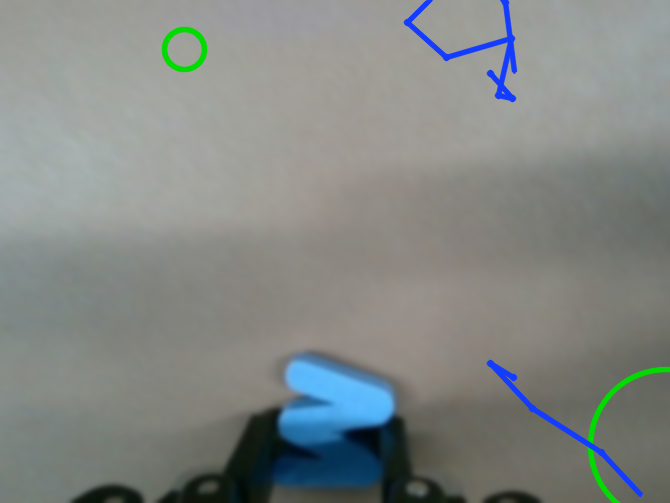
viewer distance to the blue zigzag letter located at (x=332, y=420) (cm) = 15
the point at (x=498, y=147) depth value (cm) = 15
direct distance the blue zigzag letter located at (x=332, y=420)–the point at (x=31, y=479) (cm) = 10
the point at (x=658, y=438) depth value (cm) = 15
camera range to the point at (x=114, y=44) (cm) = 15
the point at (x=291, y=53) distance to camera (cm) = 15
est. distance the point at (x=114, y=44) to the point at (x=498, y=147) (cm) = 11
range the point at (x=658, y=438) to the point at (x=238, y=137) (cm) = 15
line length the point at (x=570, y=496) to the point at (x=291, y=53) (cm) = 15
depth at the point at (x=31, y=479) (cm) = 17
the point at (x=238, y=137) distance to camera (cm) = 15
